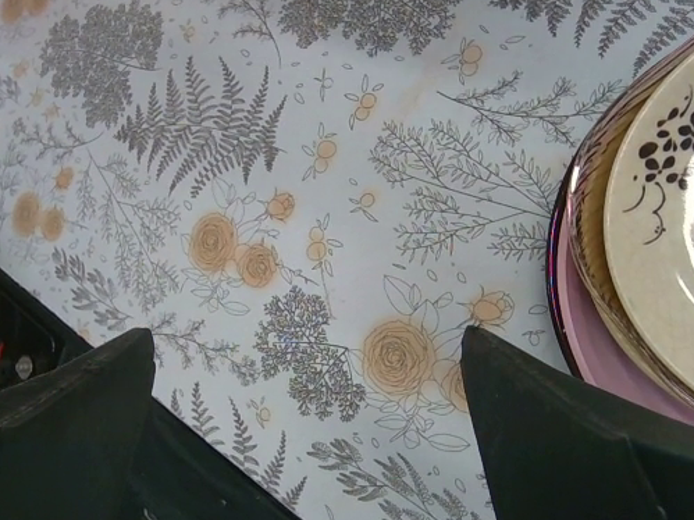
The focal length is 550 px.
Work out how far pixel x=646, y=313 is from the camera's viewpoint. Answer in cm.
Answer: Around 20.0 cm.
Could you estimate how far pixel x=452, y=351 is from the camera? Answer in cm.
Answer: 27.7 cm from the camera.
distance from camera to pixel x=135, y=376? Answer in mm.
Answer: 130 mm.
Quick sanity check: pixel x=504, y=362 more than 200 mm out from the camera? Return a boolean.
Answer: false
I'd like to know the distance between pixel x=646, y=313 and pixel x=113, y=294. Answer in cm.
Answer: About 34.0 cm apart.
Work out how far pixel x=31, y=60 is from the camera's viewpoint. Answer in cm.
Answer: Around 48.3 cm.
